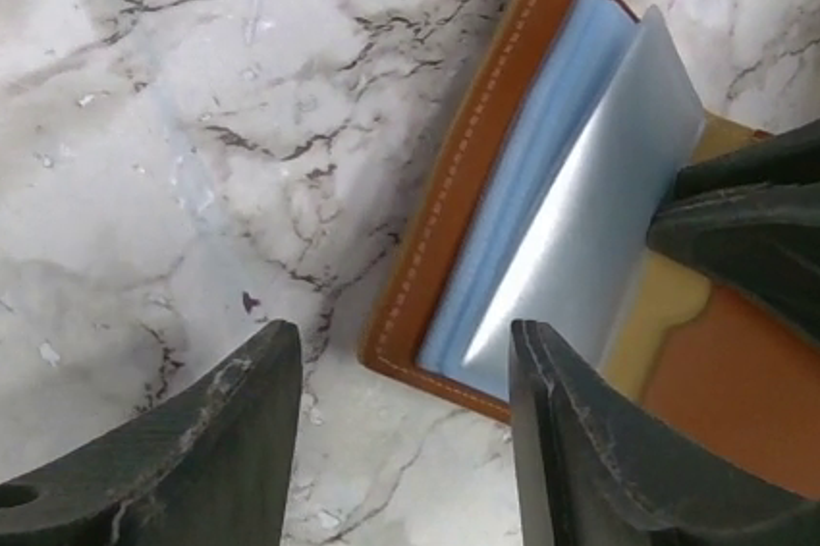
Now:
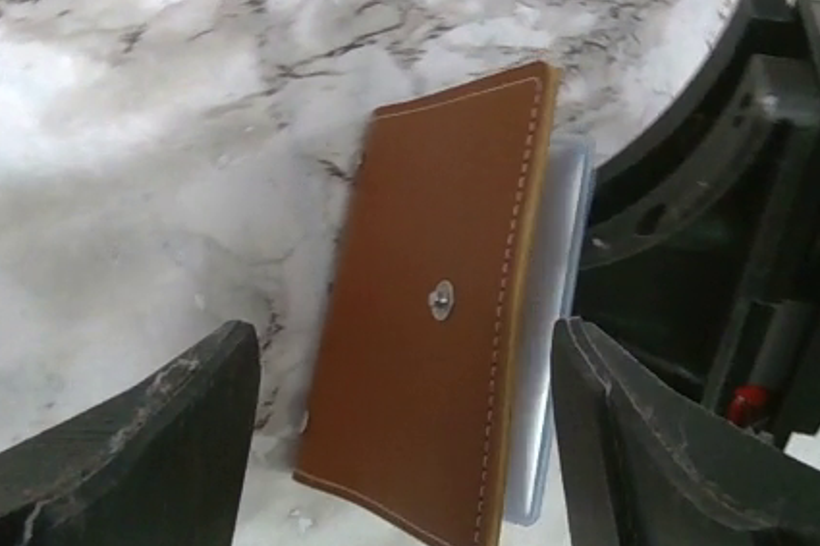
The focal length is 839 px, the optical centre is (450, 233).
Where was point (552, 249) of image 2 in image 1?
moved
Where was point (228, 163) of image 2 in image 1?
[62, 154]
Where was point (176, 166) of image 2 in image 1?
out of view
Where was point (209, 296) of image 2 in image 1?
[63, 344]
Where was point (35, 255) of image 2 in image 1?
out of view
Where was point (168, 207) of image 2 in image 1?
out of view
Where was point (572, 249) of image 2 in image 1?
moved
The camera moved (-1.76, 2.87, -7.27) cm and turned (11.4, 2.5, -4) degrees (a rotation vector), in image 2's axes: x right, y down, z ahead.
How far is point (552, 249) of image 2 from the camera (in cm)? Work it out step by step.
In image 1: it moved, so can't triangulate
Depth by eye ≈ 19.5 cm
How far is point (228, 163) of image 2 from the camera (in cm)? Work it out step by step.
In image 1: (62, 154)
Lens distortion: small
With the camera's turn undone = (62, 154) rotated by (-11.4, -2.5, 4) degrees = (18, 293)
Parallax in x = 18 − 228 = -210 px
Pixels from centre = 18 − 450 = -432 px
Depth = (focal length × move right − pixels from centre × move ahead) / parallax = (839 × (-1.76) − (-432) × (-7.27)) / (-210) = (-1476.64 − 3140.64) / (-210) = -4617.28 / (-210) = 22.0 cm
